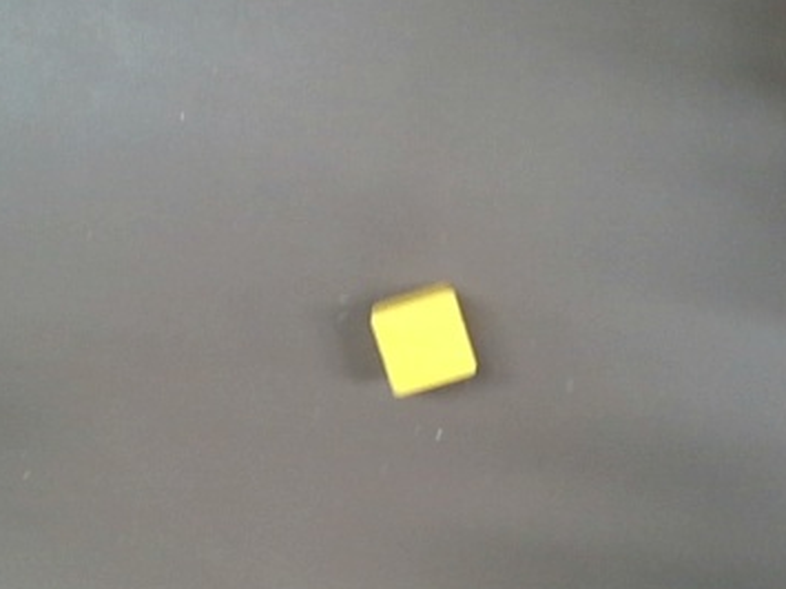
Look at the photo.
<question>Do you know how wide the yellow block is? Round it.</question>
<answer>5 centimeters</answer>
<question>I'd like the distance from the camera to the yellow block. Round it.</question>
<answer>49 centimeters</answer>
